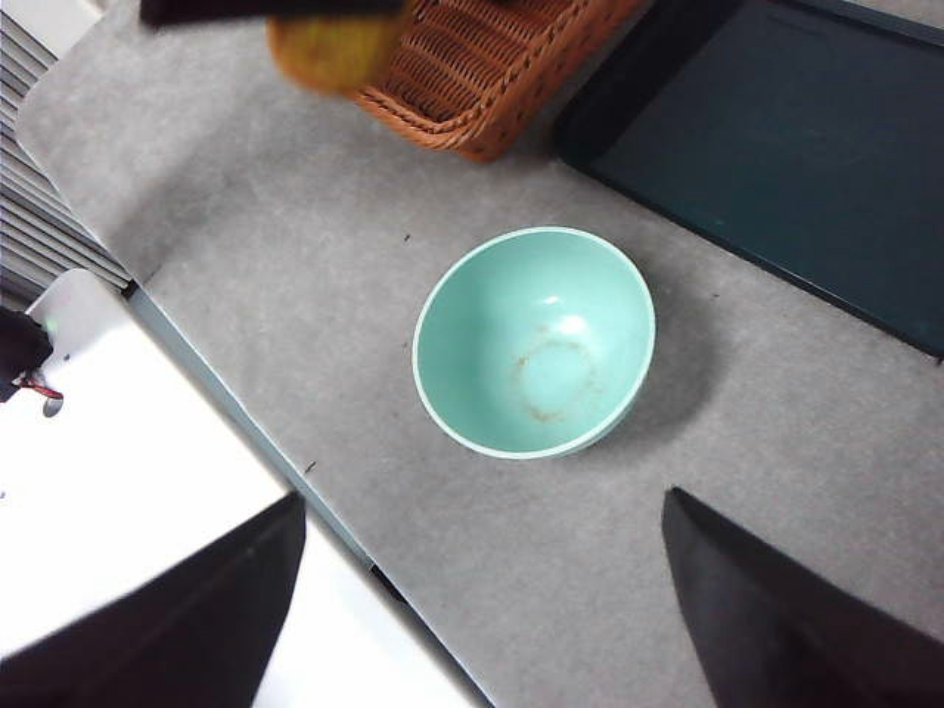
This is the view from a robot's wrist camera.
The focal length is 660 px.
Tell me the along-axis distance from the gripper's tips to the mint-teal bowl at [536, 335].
24.8 cm in the pointing direction.
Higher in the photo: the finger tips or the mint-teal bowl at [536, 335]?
The mint-teal bowl at [536, 335] is higher in the photo.
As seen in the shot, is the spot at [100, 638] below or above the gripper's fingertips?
The spot at [100, 638] appears below the gripper's fingertips in the shot.
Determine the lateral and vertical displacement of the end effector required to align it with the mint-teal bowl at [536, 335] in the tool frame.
It's 2.9 cm to the right and 5.5 cm down.
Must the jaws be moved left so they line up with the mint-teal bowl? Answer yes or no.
no
